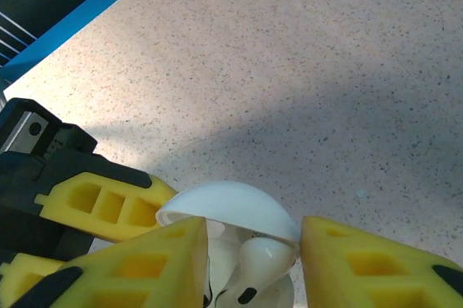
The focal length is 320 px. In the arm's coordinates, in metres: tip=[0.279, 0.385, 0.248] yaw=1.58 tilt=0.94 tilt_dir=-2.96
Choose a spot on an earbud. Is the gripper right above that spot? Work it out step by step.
Earbud: at (268, 263)
Going straight down, the gripper lands at: (255, 234)
Error right in the picture ~ 0.002 m
Error up in the picture ~ -0.008 m
Picture right, in the arm's axes = (cos(yaw), sin(yaw)) = (cos(1.58), sin(1.58)) = (-0.009, 1.000)
Picture up, in the arm's axes = (-sin(yaw), cos(yaw)) = (-1.000, -0.009)
Move = error right * picture right + error up * picture up = 0.002 * (-0.009, 1.000) + (-0.008) * (-1.000, -0.009) = (0.008, 0.002) m
New position = tip + move = (0.279, 0.385) + (0.008, 0.002) = (0.287, 0.387) m
Length of the move = sqrt(0.008**2 + 0.002**2) = 0.008 m
Lined up (within 0.02 m)? 0.008 < 0.02, so yes
